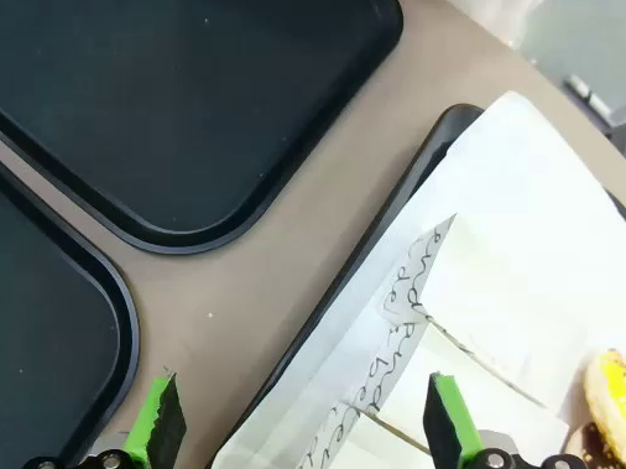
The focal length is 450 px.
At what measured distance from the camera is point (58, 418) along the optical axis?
214 mm

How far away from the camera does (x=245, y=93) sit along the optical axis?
27.7 centimetres

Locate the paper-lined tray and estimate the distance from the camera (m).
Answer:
(540, 192), 0.292 m

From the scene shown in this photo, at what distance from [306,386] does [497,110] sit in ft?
0.722

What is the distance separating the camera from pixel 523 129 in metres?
0.290

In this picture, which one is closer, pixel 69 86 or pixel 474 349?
pixel 474 349

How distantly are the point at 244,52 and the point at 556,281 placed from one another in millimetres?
264

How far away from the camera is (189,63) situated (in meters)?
0.275

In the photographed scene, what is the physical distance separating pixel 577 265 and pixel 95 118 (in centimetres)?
34.6

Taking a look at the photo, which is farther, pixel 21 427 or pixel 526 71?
pixel 526 71

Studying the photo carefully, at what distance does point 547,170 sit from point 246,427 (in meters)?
0.264

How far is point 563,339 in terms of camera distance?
24.0cm

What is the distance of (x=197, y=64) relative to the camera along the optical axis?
276mm

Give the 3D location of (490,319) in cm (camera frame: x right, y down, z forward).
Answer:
(9.2, 4.3, 21.6)

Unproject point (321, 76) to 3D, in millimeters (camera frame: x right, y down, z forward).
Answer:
(6, -107, 290)

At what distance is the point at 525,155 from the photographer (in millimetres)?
291

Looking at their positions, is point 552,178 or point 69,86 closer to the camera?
point 69,86

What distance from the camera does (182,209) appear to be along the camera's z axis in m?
0.254
